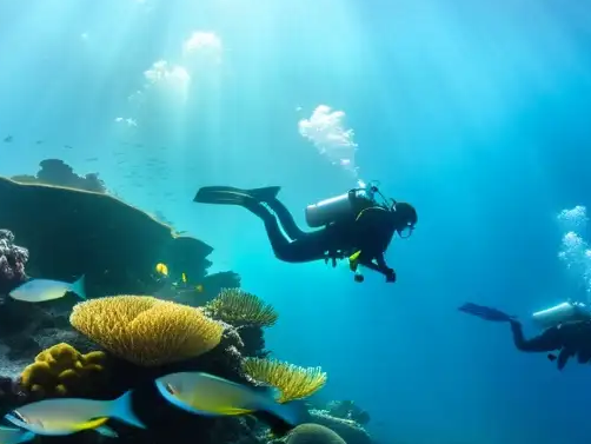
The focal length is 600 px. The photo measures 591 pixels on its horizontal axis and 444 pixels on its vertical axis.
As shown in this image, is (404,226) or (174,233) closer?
(404,226)

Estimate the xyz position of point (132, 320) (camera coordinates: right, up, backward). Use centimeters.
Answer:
(-132, -80, -514)

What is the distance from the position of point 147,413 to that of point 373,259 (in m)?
4.60

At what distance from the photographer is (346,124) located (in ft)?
159

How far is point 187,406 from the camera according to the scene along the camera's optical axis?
3430 mm

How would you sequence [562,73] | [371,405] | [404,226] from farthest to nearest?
[371,405] → [562,73] → [404,226]

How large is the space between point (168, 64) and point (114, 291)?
1295 inches

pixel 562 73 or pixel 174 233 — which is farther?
pixel 562 73

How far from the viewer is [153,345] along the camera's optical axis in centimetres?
505

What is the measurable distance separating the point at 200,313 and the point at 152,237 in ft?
17.0

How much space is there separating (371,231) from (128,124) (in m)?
42.3

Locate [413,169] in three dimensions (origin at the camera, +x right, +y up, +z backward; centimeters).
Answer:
(1246, 559, -6080)

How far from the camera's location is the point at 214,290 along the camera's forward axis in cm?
1310

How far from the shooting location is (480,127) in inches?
2045

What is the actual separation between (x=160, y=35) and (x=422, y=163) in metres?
31.2

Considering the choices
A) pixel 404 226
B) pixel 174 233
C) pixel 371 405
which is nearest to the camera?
pixel 404 226

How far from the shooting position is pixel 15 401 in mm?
5560

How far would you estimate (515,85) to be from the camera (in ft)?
140

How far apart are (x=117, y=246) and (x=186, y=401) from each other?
6987mm

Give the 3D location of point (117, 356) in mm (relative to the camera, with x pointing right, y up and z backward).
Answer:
(-1467, -1113, -5263)

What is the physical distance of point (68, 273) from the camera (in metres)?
9.80

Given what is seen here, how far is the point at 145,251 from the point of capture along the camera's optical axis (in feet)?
34.3

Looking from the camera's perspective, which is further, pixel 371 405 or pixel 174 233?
pixel 371 405
